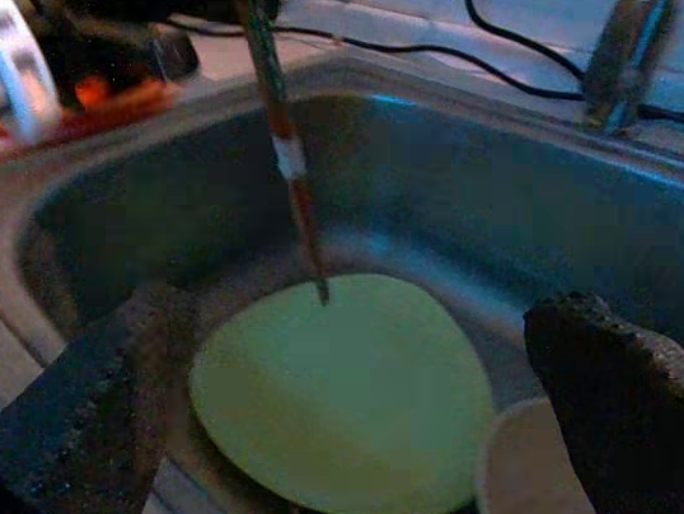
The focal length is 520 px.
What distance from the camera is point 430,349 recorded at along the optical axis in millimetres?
420

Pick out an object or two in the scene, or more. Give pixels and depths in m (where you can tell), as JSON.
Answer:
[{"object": "green plate", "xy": [350, 401], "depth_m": 0.375}, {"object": "pale round dish", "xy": [539, 501]}, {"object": "thin stick", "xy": [285, 152]}]

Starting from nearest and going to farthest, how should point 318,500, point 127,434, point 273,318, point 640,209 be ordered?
point 127,434, point 318,500, point 640,209, point 273,318

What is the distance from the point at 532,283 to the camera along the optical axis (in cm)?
44.2

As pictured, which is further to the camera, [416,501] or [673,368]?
[416,501]

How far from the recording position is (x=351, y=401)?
375 millimetres

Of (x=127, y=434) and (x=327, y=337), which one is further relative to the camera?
(x=327, y=337)

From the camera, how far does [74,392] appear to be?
0.207 feet

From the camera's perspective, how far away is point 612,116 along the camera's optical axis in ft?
1.269

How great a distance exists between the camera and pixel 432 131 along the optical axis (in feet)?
1.460

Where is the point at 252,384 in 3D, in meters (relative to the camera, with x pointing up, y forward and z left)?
(-0.096, 0.380, 0.068)

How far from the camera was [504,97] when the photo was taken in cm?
45.6

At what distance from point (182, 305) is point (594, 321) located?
71 mm

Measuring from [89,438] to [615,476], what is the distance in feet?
0.245

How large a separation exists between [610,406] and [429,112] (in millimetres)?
392

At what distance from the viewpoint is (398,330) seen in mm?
432

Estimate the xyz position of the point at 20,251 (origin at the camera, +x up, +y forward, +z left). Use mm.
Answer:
(3, 260, 168)

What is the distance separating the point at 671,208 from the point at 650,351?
1.112 ft
